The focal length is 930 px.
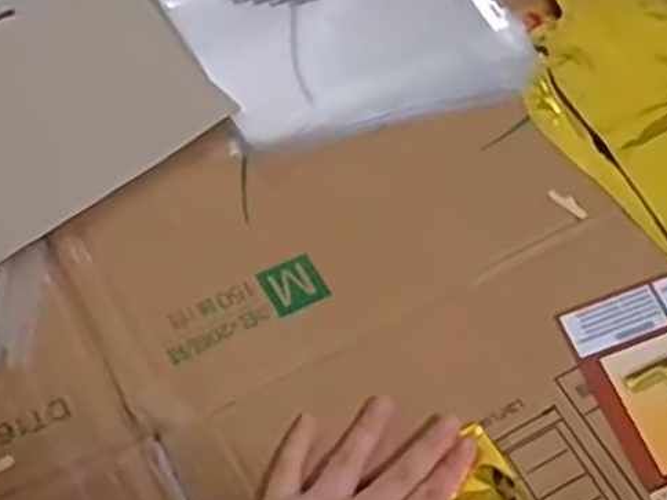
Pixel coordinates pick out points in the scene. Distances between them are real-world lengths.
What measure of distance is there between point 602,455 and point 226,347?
21.7 centimetres

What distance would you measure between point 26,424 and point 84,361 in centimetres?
4.5

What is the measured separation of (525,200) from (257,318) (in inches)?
7.23

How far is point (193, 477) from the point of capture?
19.12 inches

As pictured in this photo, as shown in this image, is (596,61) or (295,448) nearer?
(295,448)

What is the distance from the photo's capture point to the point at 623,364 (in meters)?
0.513

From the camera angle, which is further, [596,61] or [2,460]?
[596,61]

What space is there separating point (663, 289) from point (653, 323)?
25 mm

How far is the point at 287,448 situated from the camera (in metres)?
0.482

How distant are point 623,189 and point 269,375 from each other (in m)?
0.253

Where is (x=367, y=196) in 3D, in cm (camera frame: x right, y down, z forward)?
(2.1, -3.3, 58.2)

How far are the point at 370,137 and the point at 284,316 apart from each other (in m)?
0.141

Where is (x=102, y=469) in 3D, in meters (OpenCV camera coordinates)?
(-0.120, 0.115, 0.489)

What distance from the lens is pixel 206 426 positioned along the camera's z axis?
502 millimetres

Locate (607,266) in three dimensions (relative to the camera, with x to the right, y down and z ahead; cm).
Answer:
(16.5, 1.0, 55.0)

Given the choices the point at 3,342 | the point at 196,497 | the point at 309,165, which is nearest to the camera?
the point at 196,497

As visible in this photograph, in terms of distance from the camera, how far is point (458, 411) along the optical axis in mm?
509

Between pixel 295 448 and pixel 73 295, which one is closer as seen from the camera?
pixel 295 448

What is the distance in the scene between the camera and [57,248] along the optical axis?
22.33 inches

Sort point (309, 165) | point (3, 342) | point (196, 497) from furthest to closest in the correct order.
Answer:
point (309, 165), point (3, 342), point (196, 497)

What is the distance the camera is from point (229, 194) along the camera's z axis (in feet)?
1.894

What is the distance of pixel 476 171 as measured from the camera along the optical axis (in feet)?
1.938

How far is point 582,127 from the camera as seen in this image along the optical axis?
60.9 centimetres
